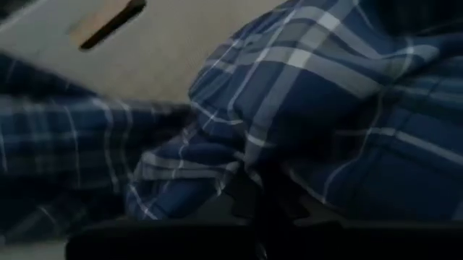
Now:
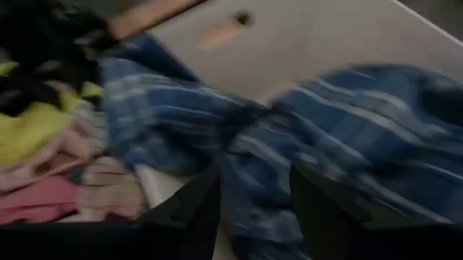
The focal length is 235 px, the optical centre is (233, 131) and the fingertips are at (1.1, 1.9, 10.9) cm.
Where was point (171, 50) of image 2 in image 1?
[24, 57]
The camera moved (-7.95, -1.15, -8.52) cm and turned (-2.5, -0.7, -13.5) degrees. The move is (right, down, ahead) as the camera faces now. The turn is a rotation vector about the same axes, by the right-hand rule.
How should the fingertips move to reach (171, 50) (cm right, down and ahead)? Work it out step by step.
In image 1: (24, 57)
Lens distortion: small
Corrected for the turn = (24, 57) rotated by (2.5, 0.7, 13.5) degrees = (49, -1)
Disparity in x = 49 - 171 = -122 px
Pixels from centre = 49 - 233 = -184 px
Depth = (focal length × move right - pixels from centre × move ahead) / disparity = (235 × (-7.95) - (-184) × (-8.52)) / (-122) = (-1868.25 - 1567.68) / (-122) = -3435.93 / (-122) = 28.2 cm
Right of the camera ≈ -7.4 cm
Down from the camera ≈ -9.9 cm
Offset = (right, down, depth) - fingertips = (-7.4, -9.9, 28.2) - (1.1, 1.9, 10.9) = (-8.5, -11.8, 17.3) cm
Would closing now pinch that exact spot? no
